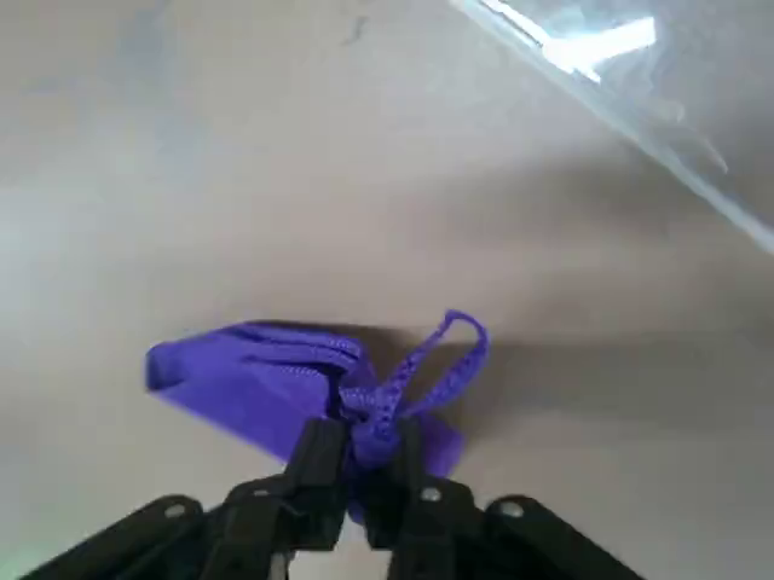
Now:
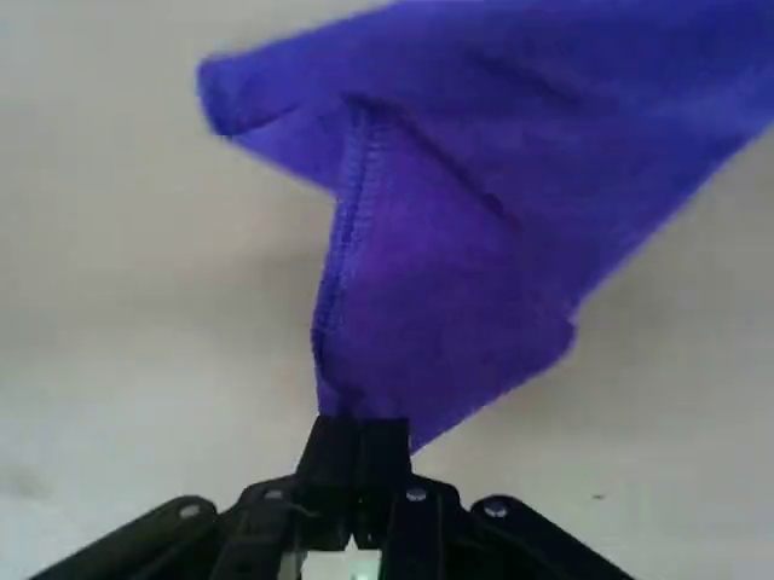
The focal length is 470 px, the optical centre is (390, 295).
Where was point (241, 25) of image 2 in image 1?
[168, 331]
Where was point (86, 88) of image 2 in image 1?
[97, 360]
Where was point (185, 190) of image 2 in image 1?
[151, 422]
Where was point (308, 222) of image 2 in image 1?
[223, 451]
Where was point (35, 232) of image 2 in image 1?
[74, 441]
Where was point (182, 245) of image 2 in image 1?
[152, 458]
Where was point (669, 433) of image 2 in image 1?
out of view
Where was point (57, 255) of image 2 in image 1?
[85, 457]
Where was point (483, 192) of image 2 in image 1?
hidden
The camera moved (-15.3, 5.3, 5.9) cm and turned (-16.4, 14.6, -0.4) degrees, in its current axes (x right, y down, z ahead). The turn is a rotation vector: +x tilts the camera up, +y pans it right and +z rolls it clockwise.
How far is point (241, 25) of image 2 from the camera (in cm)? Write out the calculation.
In image 1: (168, 331)
Lens distortion: small
Without the rotation = (168, 331) rotated by (16.4, -14.6, 0.4) degrees = (-11, 186)
Parallax in x = -11 - 241 = -252 px
Pixels from centre = -11 - 390 = -401 px
Depth = (focal length * move right - pixels from centre * move ahead) / parallax = (470 * (-15.3) - (-401) * 5.9) / (-252) = (-7191 - (-2365.9)) / (-252) = -4825.1 / (-252) = 19.1 cm
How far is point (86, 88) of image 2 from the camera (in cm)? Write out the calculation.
In image 1: (97, 360)
Lens distortion: small
Without the rotation = (97, 360) rotated by (16.4, -14.6, 0.4) degrees = (-107, 220)
Parallax in x = -107 - 86 = -193 px
Pixels from centre = -107 - 390 = -497 px
Depth = (focal length * move right - pixels from centre * move ahead) / parallax = (470 * (-15.3) - (-497) * 5.9) / (-193) = (-7191 - (-2932.3)) / (-193) = -4258.7 / (-193) = 22.1 cm
